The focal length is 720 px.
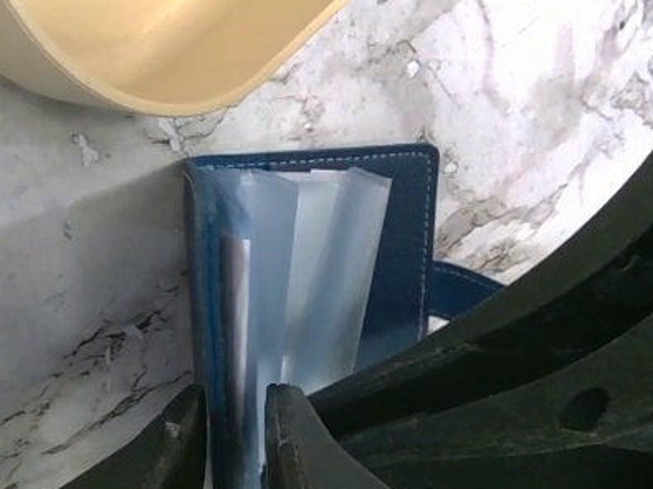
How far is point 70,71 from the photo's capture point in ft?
0.399

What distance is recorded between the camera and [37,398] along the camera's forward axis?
0.175m

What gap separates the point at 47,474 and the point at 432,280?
0.141 meters

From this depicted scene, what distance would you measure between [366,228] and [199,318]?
2.09 inches

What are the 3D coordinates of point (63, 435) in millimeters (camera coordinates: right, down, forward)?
(-70, 51, 182)

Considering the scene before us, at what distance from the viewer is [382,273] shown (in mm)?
231

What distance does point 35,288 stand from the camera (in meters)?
0.169

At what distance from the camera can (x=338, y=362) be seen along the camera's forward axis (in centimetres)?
20.4

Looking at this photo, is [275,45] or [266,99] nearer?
[275,45]

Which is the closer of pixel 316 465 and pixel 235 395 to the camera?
pixel 316 465

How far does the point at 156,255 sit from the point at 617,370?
0.395 ft

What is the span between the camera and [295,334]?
0.180 m

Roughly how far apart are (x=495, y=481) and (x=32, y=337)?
0.113 metres

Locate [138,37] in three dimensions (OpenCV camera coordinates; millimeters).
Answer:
(-46, -50, 174)

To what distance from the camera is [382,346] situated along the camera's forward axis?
235 mm

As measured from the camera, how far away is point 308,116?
0.738 feet

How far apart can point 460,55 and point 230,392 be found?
7.16 inches

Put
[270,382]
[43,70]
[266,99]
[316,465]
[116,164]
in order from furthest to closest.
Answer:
[266,99] → [116,164] → [270,382] → [43,70] → [316,465]

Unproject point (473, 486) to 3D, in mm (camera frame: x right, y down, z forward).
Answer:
(29, 49, 143)

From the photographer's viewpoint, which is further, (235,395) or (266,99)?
(266,99)

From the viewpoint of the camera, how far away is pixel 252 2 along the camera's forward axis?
6.96 inches

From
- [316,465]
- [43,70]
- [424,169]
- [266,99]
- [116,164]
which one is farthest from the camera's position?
[424,169]

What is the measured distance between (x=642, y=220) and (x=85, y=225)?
125 millimetres
